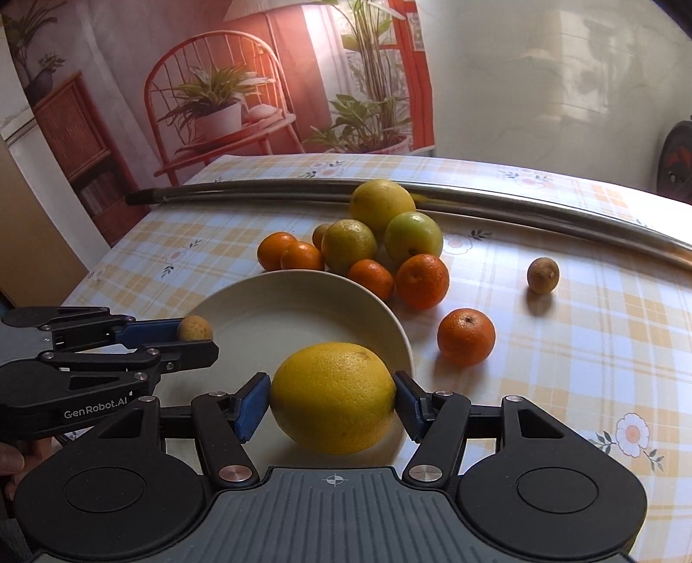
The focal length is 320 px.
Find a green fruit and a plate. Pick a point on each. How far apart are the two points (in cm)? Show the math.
Green fruit: pixel (411, 233), depth ≈ 23.6 cm
Plate: pixel (265, 317), depth ≈ 25.6 cm
Offset in the image plane ≈ 13.1 cm
Depth offset = 25.6 - 23.6 = 2.0 cm
Distance = √(offset in the image plane² + depth offset²) = √(13.1² + 2.0²) = 13.3 cm
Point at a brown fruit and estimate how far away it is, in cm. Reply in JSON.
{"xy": [544, 272], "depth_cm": 20.0}
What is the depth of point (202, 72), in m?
0.681
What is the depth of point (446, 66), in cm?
94.6
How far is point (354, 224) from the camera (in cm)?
25.3
